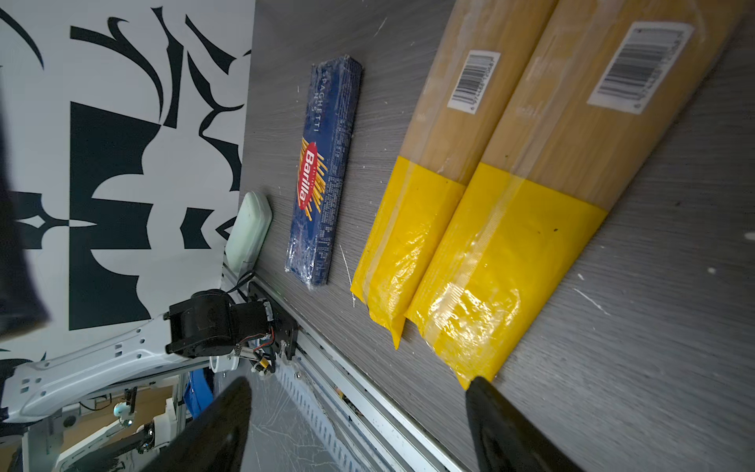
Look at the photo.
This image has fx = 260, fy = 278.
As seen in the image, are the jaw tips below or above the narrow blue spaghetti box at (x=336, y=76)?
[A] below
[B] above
[A]

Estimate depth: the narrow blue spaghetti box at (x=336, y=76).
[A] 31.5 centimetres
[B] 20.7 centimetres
[A]

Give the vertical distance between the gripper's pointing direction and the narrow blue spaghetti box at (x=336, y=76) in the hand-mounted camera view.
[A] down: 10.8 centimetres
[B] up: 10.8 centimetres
[B]

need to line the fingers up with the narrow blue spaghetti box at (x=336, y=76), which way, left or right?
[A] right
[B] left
[B]

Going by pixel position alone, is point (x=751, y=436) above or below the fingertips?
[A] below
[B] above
[A]

